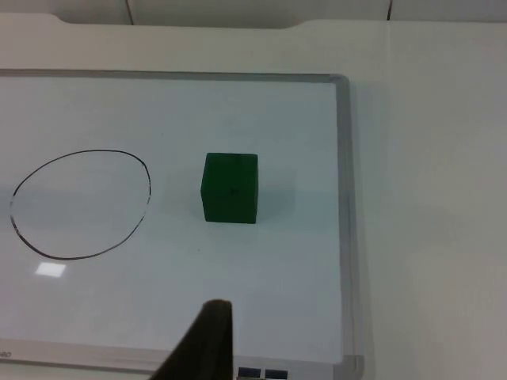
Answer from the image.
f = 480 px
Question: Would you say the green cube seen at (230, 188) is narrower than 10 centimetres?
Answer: yes

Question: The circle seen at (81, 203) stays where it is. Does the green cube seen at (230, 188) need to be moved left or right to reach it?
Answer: left

